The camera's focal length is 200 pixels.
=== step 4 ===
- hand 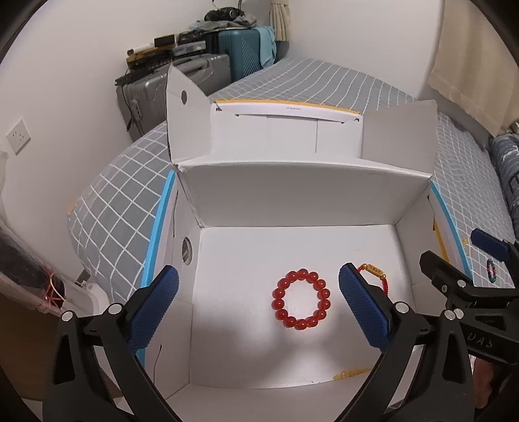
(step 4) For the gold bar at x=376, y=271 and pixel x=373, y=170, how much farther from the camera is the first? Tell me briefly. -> 4.3 centimetres.
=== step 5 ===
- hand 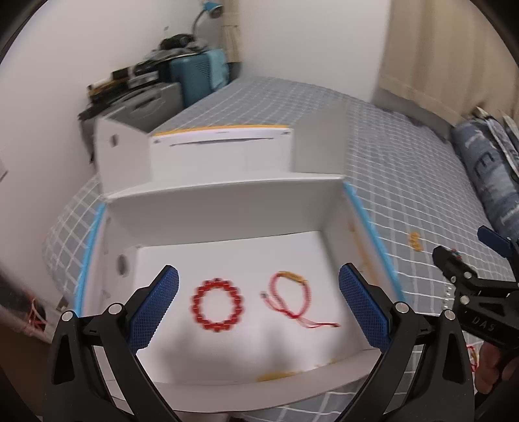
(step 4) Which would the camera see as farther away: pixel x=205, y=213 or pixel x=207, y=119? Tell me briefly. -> Pixel x=207, y=119.
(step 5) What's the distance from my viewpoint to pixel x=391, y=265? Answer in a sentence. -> Its depth is about 17.7 centimetres.
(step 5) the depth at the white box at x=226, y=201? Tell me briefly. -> Close to 25.6 centimetres.
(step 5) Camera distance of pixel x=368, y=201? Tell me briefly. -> 42.3 centimetres or so.
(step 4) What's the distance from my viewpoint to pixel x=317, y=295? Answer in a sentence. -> That's 22.8 centimetres.
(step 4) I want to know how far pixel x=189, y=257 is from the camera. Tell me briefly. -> Estimated at 23.1 centimetres.
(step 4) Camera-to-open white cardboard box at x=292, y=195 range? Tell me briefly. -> Somewhere near 23.1 centimetres.
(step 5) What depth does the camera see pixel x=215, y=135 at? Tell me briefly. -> 42.6 centimetres, roughly.
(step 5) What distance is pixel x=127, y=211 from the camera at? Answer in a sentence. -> I'd estimate 23.2 centimetres.
